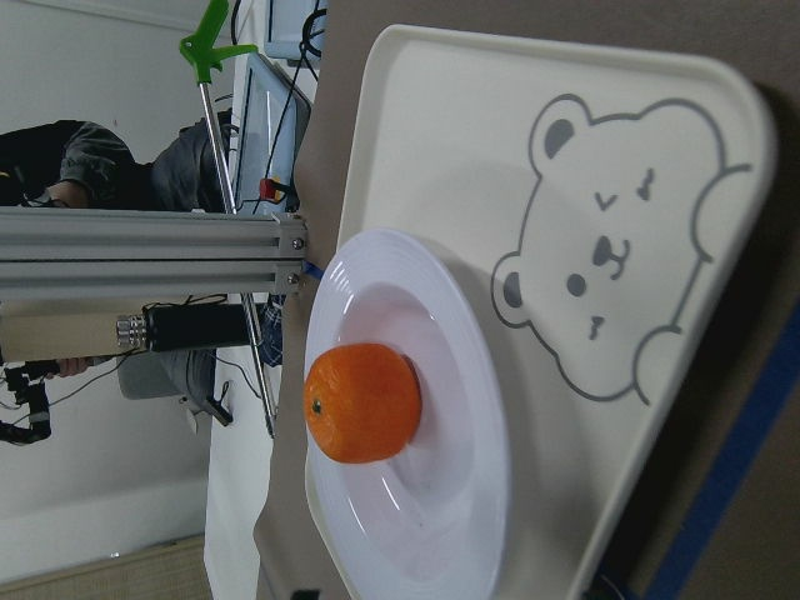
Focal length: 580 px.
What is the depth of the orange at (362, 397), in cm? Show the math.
True size ≈ 6.7 cm
Opposite edges: (362, 344), (362, 461)
Size in pixels = 461 - 344 = 117 px
Distance = focal length × true size / size in pixels = 580 × 6.7 / 117 = 33.2 cm
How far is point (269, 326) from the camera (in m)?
0.798
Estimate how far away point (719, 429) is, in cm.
18.6
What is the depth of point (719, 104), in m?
0.177
